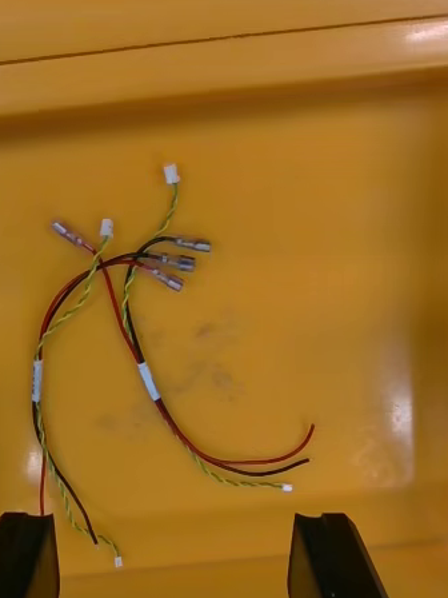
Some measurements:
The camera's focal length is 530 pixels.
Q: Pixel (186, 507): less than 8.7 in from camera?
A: no
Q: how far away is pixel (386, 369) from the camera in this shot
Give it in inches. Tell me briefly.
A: The estimated depth of pixel (386, 369) from the camera is 11.4 in.
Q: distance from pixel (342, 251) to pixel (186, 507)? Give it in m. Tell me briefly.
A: Taking depth into account, pixel (342, 251) and pixel (186, 507) are 0.170 m apart.
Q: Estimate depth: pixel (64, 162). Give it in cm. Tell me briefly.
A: Relative to the camera, pixel (64, 162) sits at a depth of 23.1 cm.
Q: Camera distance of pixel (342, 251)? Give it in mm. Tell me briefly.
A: The z-distance from the camera to pixel (342, 251) is 262 mm.
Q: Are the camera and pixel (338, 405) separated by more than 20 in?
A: no
